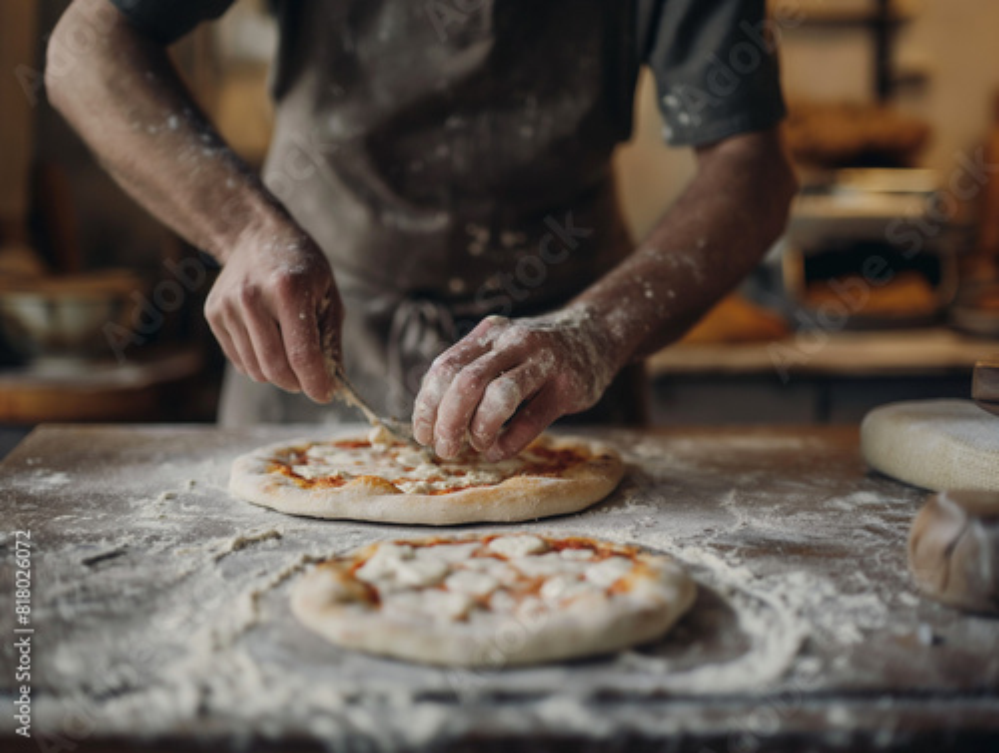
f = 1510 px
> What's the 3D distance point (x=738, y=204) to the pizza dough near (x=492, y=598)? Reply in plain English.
Just about 56.9cm.
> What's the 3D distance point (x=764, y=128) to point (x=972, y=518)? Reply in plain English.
Just about 56.7cm.
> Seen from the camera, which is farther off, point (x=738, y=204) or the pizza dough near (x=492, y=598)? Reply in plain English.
Point (x=738, y=204) is farther.
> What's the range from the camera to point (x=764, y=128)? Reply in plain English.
Somewhere near 138.9cm.
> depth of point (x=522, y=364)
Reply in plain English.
112.8cm from the camera.
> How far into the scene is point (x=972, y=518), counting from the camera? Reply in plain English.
92.0cm, roughly.
